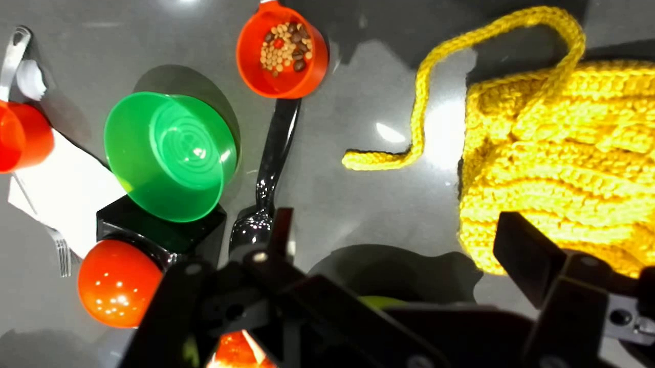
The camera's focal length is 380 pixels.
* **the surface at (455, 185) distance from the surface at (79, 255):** 18.6in
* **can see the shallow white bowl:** no
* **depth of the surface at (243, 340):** 15.3in
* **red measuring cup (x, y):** (281, 56)
